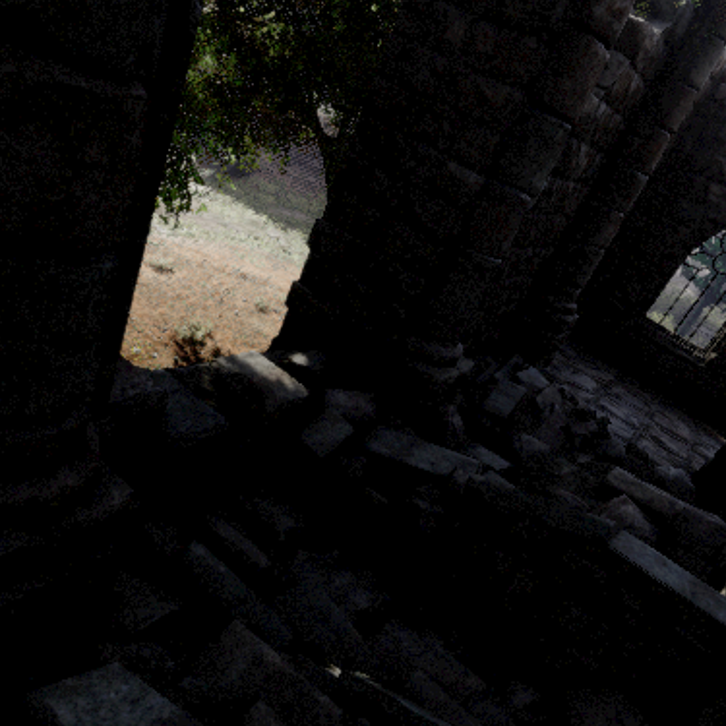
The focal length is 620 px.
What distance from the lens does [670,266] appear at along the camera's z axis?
14.2 metres

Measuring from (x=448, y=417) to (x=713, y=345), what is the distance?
10076mm

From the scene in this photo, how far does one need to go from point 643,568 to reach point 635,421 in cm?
815

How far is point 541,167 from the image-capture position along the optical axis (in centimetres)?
580

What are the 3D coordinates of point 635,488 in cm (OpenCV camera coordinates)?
(291, 138, 654)

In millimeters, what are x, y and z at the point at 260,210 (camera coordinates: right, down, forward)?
(-2863, -4061, 17918)

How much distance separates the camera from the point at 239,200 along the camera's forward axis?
1785cm

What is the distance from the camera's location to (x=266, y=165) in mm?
24758

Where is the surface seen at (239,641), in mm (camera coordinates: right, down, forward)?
(-685, 1544, 3210)

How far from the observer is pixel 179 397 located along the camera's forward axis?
15.9 feet

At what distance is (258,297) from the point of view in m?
11.9

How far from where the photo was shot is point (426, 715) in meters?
3.09

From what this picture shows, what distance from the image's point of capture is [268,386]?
557 cm

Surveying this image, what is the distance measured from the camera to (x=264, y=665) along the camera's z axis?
309cm
